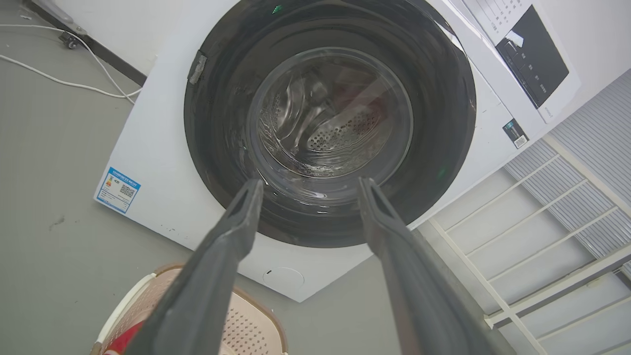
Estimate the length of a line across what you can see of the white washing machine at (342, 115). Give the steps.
True size: about 60.6 cm
Opposite edges: (172, 32), (477, 182)
Size in pixels = sqrt((477 - 172)^2 + (182 - 32)^2) = 340 px
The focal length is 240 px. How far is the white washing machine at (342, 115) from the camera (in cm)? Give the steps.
Distance = focal length * true size / size in pixels = 240 * 60.6 / 340 = 42.8 cm
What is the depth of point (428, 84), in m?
0.376
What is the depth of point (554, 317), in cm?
117.8
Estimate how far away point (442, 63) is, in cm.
35.2
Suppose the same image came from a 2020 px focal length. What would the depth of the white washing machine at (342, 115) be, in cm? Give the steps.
Distance = focal length * true size / size in pixels = 2020 * 60.6 / 340 = 360.0 cm
